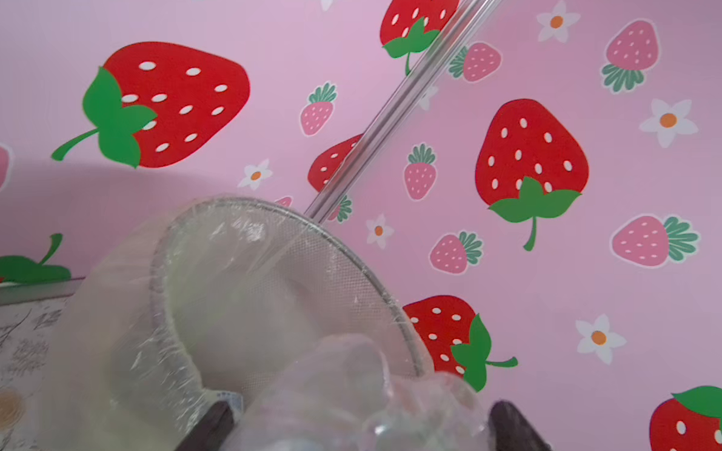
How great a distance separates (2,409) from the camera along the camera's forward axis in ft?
1.375

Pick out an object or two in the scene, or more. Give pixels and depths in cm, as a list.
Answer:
- bin (234,212): 39.8 cm

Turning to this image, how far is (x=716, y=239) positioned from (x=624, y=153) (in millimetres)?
149

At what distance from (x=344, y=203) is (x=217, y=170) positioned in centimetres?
30.3

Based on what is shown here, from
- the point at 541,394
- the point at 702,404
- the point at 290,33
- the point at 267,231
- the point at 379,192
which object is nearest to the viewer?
the point at 267,231

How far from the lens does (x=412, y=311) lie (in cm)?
76.3

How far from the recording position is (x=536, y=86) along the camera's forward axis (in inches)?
25.03

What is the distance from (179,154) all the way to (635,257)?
0.641 m

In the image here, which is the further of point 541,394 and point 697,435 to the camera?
point 541,394

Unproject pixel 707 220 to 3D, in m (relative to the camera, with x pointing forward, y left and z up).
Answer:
(0.528, -0.453, 0.008)

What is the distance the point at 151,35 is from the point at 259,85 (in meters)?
0.154

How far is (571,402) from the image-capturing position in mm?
624

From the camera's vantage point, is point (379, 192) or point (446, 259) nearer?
point (446, 259)

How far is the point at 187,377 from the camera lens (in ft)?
0.780

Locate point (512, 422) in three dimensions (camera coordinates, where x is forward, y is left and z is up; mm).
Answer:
(86, -31, -37)

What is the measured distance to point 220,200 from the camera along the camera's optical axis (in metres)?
0.376

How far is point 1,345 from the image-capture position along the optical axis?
45.1 cm

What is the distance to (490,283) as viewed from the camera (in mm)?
684
